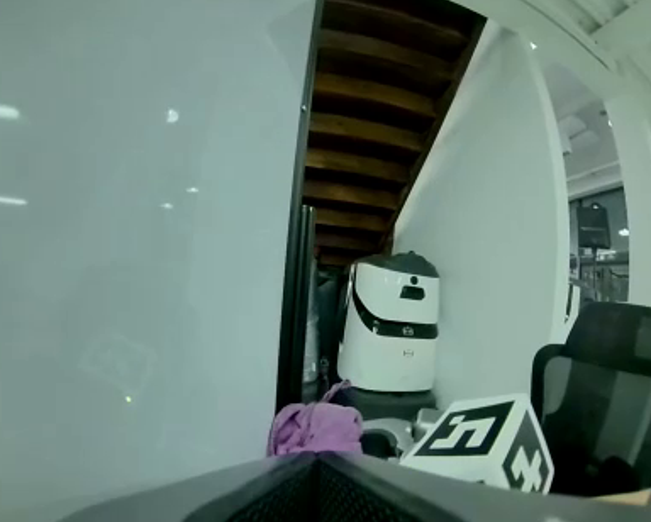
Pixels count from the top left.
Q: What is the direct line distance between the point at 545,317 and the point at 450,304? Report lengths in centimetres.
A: About 68.0 cm, straight-line.
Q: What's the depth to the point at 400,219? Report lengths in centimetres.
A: Approximately 248.4 cm.
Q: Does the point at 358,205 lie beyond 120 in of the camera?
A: no
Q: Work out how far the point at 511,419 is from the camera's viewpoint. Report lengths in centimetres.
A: About 10.7 cm from the camera.
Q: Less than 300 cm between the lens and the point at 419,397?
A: yes
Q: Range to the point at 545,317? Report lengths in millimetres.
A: Its depth is about 895 mm.
